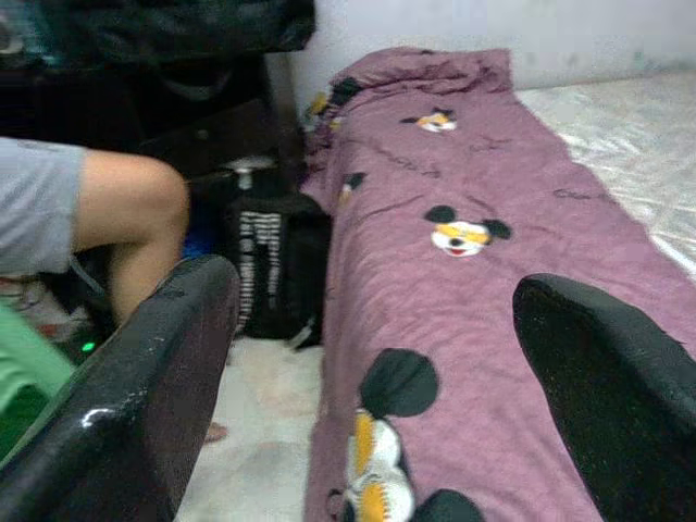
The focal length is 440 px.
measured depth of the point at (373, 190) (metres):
0.836
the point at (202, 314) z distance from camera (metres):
0.077
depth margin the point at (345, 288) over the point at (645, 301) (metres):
0.176
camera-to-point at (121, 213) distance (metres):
0.664
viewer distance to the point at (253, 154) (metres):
1.004
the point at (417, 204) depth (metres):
0.783
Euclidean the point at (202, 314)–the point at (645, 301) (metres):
0.600
